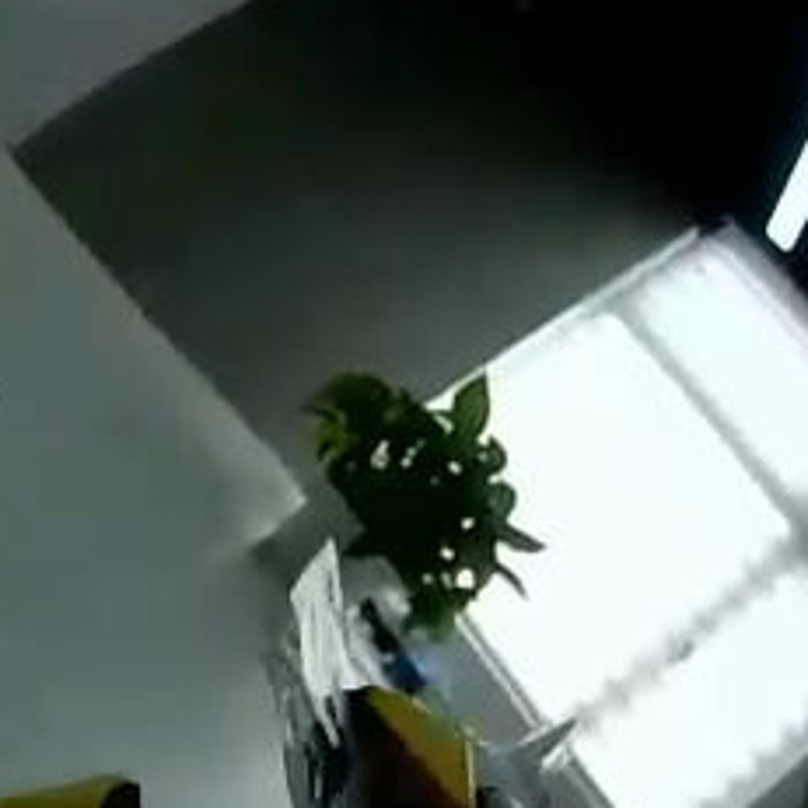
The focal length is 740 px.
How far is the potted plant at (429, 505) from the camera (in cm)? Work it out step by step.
True size ≈ 31.3 cm
Endpoints: (390, 386), (463, 605)
Apparent size = √((463 − 390)² + (605 − 386)²) = 231 px
Distance from the camera = focal length × true size / apparent size = 740 × 31.3 / 231 = 100.3 cm
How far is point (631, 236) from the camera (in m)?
2.665
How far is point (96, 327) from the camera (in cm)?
80.6
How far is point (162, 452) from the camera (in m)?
0.749
